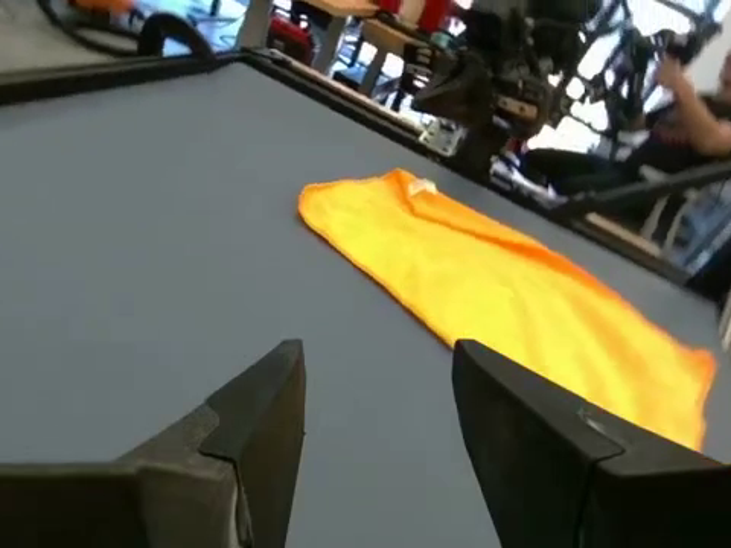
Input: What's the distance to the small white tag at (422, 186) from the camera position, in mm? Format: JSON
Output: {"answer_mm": 533}
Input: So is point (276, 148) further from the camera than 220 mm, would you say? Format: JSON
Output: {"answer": true}
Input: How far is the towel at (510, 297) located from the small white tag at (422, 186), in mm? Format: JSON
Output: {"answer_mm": 161}
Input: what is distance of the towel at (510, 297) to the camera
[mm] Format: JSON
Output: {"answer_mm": 442}
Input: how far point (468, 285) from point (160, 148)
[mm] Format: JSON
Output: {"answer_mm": 298}
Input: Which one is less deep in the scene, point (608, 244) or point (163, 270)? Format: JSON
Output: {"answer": "point (163, 270)"}
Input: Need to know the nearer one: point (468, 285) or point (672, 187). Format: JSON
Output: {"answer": "point (468, 285)"}
